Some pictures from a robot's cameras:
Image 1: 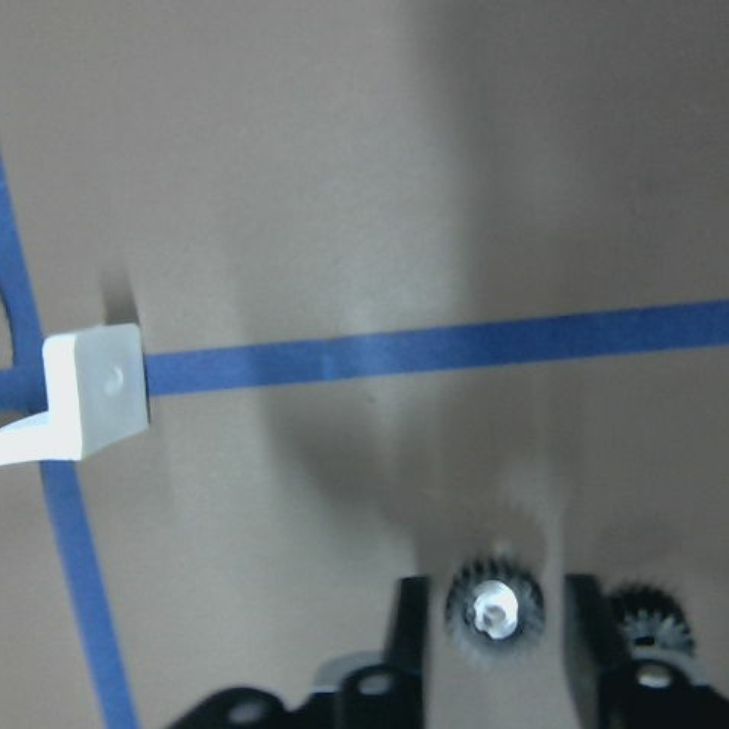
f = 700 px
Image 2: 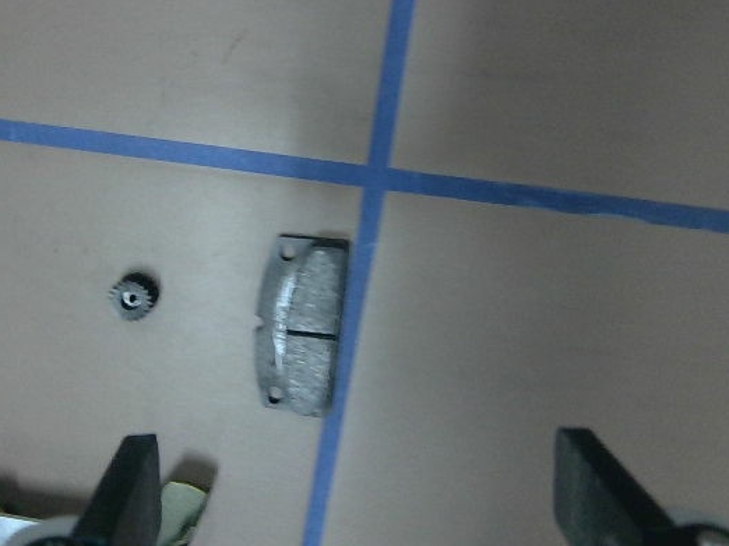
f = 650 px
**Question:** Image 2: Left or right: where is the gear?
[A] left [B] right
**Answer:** A

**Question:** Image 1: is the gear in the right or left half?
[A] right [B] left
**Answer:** A

